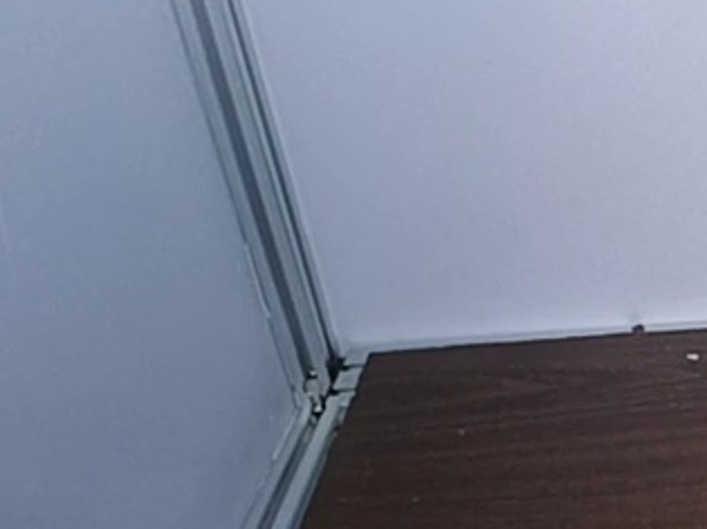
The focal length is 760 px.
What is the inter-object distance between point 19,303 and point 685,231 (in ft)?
1.262

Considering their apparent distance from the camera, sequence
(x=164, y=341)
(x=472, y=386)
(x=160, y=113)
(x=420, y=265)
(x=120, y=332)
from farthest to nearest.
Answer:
(x=420, y=265) > (x=472, y=386) > (x=160, y=113) > (x=164, y=341) > (x=120, y=332)

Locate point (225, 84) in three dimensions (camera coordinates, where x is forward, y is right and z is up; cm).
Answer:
(46.4, -8.0, 11.5)

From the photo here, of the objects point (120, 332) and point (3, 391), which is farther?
point (120, 332)

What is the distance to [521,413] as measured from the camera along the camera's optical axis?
39.6 cm

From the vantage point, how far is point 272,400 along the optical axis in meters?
0.487

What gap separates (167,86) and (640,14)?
27.6 centimetres

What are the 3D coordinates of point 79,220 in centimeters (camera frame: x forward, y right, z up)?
(32.0, -12.0, 2.2)

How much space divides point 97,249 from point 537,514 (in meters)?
0.233

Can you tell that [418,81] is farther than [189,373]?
Yes

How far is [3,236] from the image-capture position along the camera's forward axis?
27.0 centimetres

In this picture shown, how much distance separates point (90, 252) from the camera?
12.81 inches

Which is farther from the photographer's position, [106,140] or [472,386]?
[472,386]

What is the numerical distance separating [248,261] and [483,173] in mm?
162

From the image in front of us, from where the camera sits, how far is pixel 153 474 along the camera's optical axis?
0.338 meters

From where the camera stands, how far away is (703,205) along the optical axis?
0.441 m

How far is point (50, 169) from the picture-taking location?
30.4 centimetres

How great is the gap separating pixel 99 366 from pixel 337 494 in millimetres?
137

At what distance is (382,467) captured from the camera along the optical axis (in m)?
0.379

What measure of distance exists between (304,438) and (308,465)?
52 millimetres

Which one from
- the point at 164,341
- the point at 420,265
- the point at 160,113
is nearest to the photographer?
the point at 164,341

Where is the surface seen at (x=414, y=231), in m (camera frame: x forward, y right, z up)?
(0.499, 0.040, 0.022)

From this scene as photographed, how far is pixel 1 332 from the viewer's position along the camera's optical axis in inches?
10.22
